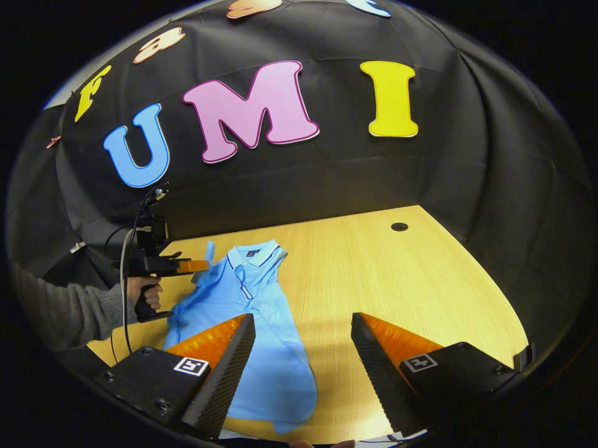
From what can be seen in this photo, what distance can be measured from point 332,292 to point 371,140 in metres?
0.484

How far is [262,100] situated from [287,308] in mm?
589

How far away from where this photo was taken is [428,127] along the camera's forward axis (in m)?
0.461

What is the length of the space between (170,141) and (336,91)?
1.749ft

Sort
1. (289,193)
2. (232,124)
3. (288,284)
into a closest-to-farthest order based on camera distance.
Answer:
(288,284) < (232,124) < (289,193)

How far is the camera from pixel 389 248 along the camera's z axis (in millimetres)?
467

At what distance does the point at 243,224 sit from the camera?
0.734 m

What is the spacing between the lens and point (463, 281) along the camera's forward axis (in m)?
0.289

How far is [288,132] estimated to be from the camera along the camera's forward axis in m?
0.514

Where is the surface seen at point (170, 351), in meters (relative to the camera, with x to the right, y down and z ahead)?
(-0.071, 0.079, 0.071)

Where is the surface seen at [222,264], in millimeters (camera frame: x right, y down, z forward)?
(-231, 139, 564)

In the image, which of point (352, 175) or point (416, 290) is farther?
point (352, 175)

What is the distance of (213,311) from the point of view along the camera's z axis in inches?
14.75

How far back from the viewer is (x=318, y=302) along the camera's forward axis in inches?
14.28

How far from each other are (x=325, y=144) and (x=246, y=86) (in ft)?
1.005

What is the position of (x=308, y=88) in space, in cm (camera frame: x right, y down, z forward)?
(2.5, -42.3, 42.9)

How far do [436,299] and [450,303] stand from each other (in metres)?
0.031

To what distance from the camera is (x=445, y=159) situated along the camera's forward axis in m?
0.518

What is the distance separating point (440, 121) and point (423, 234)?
42.0cm

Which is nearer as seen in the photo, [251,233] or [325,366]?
[325,366]

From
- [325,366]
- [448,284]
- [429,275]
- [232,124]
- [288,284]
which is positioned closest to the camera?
[325,366]

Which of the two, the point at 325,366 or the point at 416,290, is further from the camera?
the point at 416,290

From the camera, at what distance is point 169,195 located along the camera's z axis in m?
0.632
